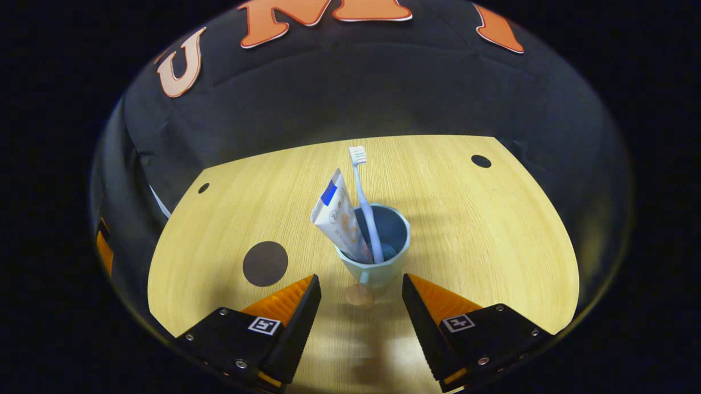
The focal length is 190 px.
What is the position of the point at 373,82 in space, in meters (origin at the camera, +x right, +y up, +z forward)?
(0.049, 0.286, 0.326)

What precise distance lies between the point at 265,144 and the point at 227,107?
18.7 centimetres

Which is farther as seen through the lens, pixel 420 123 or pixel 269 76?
pixel 420 123

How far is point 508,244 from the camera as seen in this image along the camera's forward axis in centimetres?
19.6

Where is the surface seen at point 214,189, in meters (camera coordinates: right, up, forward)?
(-0.418, 0.031, 0.443)

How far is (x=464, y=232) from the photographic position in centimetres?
23.2

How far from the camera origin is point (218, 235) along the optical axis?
314mm

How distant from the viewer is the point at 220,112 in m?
0.377

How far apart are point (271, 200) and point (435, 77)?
1.549 feet

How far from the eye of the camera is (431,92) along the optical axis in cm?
32.4

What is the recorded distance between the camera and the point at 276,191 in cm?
37.2

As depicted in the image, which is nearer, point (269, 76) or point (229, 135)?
point (269, 76)

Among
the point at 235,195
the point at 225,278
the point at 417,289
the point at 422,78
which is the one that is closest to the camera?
the point at 417,289

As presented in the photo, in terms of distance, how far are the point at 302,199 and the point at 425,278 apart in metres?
0.264

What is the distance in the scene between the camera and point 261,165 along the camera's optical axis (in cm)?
46.8

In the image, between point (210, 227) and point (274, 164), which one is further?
point (274, 164)

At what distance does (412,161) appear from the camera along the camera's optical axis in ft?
1.196

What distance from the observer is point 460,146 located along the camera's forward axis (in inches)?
14.89

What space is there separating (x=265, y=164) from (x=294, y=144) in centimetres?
10.7

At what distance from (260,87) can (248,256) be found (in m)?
0.430

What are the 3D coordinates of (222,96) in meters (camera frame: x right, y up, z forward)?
(-0.356, 0.317, 0.332)

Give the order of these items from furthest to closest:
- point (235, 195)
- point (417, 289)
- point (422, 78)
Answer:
1. point (235, 195)
2. point (422, 78)
3. point (417, 289)

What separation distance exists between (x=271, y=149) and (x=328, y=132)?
0.193 meters
